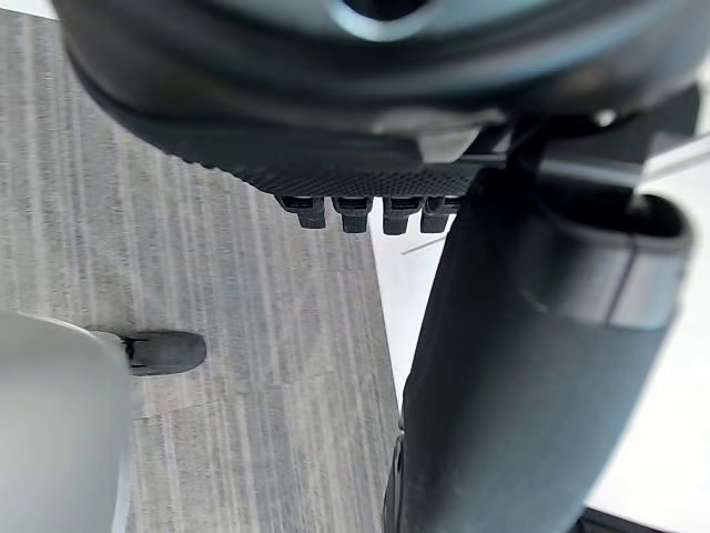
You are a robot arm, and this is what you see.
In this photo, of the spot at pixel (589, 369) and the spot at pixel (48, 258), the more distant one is the spot at pixel (48, 258).
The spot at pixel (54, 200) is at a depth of 0.48m.
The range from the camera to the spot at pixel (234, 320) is 0.60m.
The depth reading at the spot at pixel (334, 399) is 0.69m.
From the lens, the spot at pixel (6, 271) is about 0.44m away.
